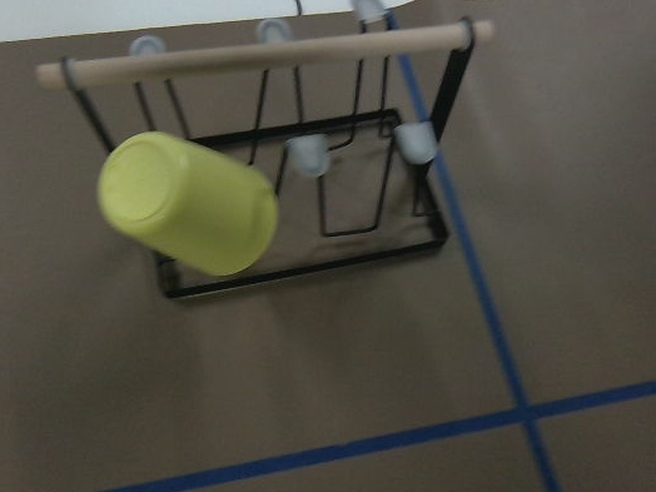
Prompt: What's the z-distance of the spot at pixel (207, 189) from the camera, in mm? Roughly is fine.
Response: Maybe 301 millimeters.

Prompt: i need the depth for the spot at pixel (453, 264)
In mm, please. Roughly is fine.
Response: 462 millimeters.

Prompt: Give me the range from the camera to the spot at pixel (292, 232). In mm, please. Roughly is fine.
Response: That's 465 millimeters.

